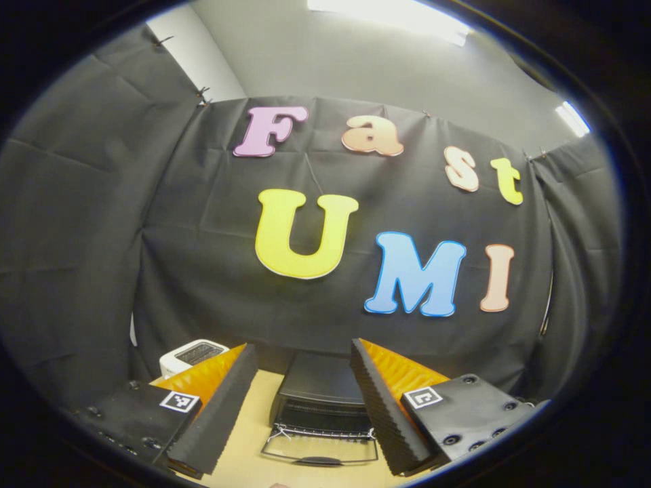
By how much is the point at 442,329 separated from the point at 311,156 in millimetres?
915

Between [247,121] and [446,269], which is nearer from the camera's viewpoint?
[446,269]

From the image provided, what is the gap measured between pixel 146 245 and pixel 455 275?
1.23 m

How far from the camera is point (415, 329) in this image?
68.2 cm

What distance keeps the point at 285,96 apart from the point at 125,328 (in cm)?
143.4

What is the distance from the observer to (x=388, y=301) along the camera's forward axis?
2.305 feet

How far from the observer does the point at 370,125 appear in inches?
32.52

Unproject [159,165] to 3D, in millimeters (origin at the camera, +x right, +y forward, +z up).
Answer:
(-710, 686, 407)

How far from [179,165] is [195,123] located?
30.8 cm

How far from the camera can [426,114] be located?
2.668 ft

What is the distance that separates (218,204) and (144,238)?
0.38 metres

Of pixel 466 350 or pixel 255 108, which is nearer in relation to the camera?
pixel 466 350

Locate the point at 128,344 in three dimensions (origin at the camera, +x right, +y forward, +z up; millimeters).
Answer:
(-790, 514, -476)

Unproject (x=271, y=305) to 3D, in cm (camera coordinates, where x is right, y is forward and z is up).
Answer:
(-18.1, 69.9, -24.0)

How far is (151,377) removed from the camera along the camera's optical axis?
59.6 centimetres

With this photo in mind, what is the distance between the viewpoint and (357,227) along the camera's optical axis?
0.76 metres

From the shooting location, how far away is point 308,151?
2.659 ft

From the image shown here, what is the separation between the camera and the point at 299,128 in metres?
0.83

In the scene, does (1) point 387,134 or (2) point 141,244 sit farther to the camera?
(1) point 387,134

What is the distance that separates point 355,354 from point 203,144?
107.3cm

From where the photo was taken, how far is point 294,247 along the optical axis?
748 millimetres
